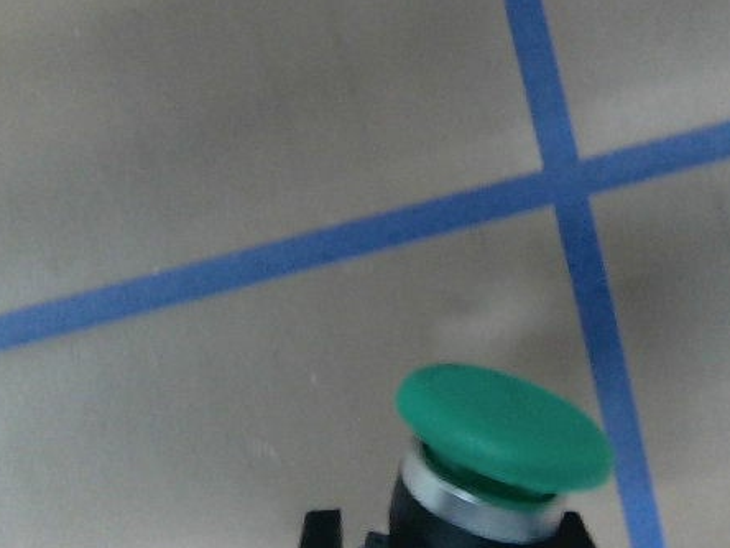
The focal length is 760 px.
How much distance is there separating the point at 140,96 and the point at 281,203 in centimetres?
4.8

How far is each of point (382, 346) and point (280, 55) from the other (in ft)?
0.280

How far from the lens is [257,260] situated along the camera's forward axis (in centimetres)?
21.6

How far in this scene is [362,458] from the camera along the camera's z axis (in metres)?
0.222

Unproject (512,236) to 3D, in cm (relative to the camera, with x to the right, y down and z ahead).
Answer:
(4.1, -1.1, 21.1)

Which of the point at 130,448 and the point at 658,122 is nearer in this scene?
the point at 658,122

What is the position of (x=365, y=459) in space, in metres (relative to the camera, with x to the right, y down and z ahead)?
(0.000, 0.054, 0.222)

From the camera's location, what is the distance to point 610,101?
204 mm

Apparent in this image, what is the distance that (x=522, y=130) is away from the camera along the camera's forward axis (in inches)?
8.14

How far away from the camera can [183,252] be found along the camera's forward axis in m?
0.217

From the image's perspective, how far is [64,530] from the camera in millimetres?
230

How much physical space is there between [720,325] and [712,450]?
1.45 inches

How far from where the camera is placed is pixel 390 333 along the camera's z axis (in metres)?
0.216

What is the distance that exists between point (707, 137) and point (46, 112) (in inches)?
7.17

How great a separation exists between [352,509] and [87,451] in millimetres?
80

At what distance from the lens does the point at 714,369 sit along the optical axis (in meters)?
0.213

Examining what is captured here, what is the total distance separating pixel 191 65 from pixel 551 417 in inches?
5.31

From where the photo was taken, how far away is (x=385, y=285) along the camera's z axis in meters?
0.215

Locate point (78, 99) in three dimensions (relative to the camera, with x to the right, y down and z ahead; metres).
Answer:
(-0.079, -0.048, 0.213)
